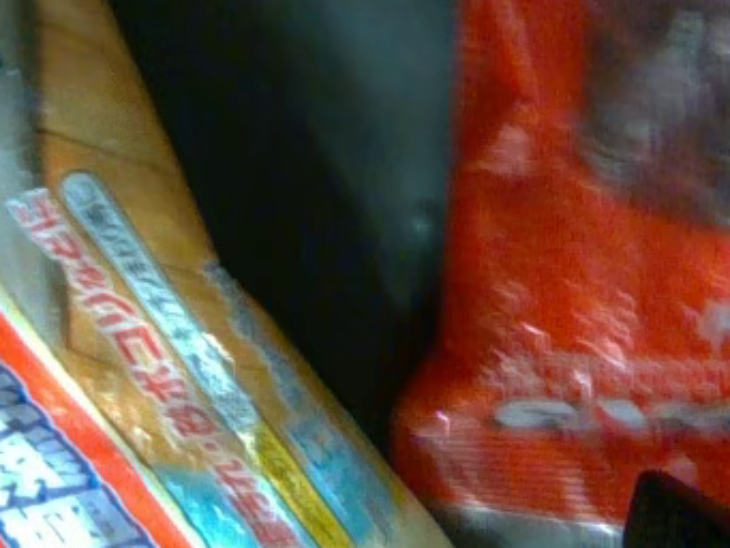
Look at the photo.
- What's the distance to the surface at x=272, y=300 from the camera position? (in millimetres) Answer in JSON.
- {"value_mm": 140}
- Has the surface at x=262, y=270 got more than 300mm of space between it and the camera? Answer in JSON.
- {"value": false}
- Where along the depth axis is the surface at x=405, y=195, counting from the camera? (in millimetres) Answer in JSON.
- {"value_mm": 135}
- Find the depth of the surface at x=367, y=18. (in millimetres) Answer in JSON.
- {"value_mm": 121}
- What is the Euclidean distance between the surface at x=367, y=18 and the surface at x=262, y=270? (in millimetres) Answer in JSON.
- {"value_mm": 51}
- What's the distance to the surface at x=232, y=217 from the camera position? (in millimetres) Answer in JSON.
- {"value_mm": 132}
